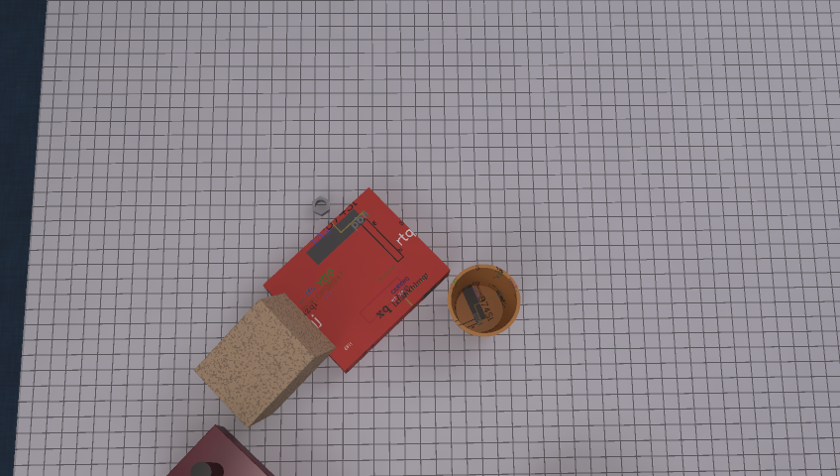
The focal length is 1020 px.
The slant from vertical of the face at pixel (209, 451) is 90°.
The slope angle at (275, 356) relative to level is 21°.
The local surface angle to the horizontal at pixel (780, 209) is 0°.
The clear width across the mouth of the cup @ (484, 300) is 4.8 cm.
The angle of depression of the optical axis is 77°.
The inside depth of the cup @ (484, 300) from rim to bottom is 4.0 cm.
